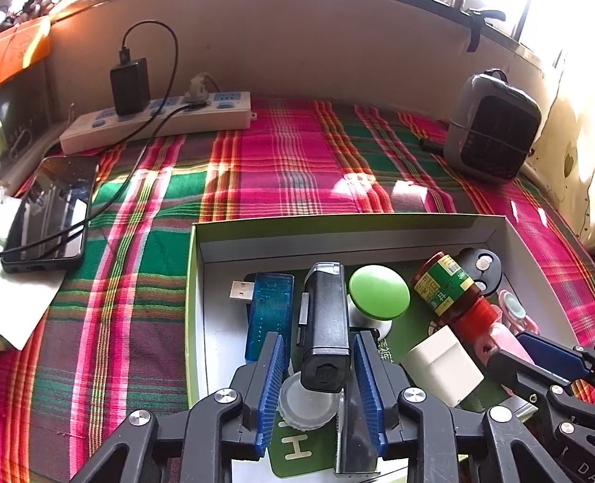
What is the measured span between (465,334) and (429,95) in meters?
0.437

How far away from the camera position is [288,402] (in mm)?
111

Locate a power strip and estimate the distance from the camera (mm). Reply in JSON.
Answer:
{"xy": [204, 120], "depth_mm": 301}

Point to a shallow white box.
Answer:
(197,304)

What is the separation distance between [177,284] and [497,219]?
24.8 centimetres

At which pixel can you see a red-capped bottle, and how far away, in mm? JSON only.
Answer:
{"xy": [444, 285], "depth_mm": 154}

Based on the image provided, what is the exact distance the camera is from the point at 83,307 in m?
0.148

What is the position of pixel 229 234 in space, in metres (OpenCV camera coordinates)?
(-0.040, -0.004, 0.166)

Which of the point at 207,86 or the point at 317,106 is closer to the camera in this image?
the point at 207,86

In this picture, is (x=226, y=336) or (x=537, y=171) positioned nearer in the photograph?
(x=226, y=336)

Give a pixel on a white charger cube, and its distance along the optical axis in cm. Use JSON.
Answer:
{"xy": [444, 365], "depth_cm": 12.6}

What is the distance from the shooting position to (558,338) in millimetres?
140

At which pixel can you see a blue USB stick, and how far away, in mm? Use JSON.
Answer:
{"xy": [270, 308], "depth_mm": 145}

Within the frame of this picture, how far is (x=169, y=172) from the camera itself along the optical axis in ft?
0.819

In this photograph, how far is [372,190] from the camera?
0.259 m

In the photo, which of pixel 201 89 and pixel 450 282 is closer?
pixel 450 282

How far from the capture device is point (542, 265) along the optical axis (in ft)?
0.735

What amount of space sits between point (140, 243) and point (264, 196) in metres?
0.104

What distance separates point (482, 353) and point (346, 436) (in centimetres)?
10.1

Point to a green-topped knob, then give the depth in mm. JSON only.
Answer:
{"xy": [378, 292], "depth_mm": 141}

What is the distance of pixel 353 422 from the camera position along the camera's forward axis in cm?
11.4

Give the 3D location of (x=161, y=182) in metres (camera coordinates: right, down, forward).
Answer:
(-0.123, -0.055, 0.240)

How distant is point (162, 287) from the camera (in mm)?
164
